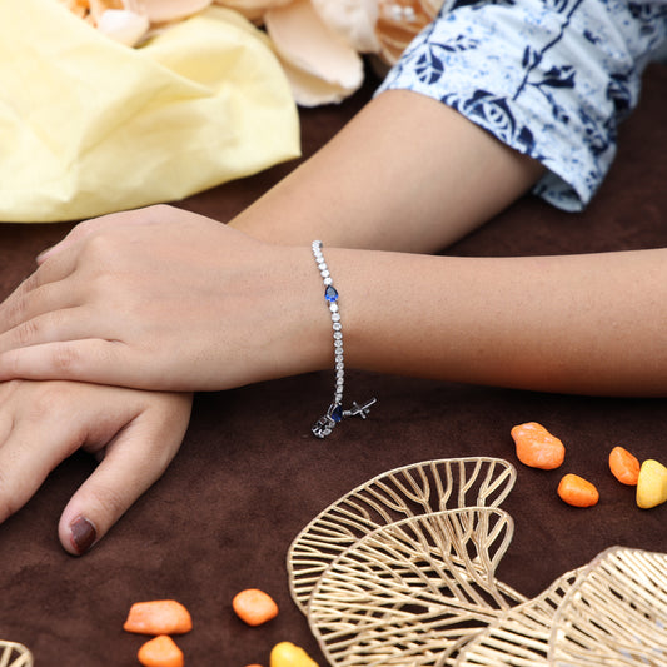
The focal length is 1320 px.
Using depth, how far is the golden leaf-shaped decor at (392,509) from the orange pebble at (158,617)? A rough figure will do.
97 millimeters.

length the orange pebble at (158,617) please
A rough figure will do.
22 millimeters.

